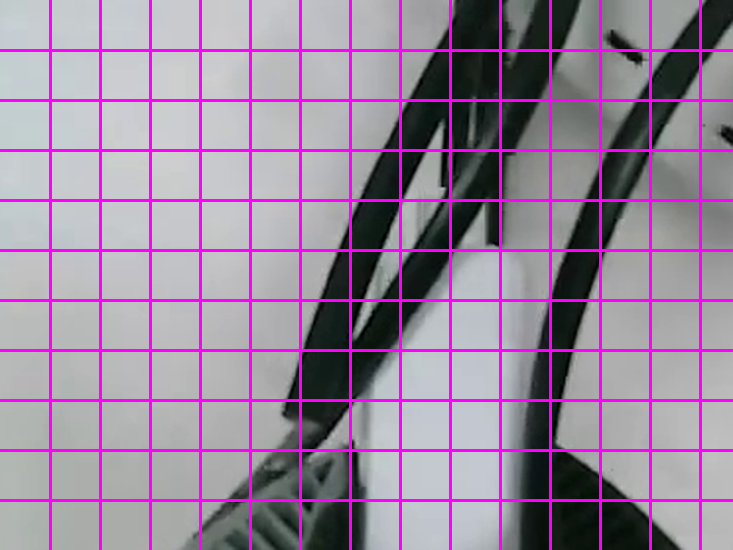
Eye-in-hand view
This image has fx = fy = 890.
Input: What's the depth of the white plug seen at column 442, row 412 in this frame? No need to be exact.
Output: Roughly 11 cm
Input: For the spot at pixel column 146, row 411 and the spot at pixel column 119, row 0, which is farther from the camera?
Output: The spot at pixel column 146, row 411
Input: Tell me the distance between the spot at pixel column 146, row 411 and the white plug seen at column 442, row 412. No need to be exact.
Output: Roughly 10 cm
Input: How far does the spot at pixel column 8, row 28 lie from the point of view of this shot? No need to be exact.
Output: Roughly 17 cm
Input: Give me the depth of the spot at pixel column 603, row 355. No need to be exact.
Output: Roughly 16 cm
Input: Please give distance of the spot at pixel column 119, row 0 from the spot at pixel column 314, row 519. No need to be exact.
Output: Roughly 10 cm
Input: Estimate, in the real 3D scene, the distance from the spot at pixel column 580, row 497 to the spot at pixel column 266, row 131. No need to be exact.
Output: Roughly 9 cm
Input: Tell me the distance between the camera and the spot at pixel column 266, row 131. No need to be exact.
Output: Roughly 16 cm
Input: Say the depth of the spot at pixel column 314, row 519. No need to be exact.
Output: Roughly 10 cm
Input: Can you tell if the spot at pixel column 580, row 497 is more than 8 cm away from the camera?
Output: Yes
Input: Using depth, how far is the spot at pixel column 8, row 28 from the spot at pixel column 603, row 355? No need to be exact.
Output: Roughly 12 cm
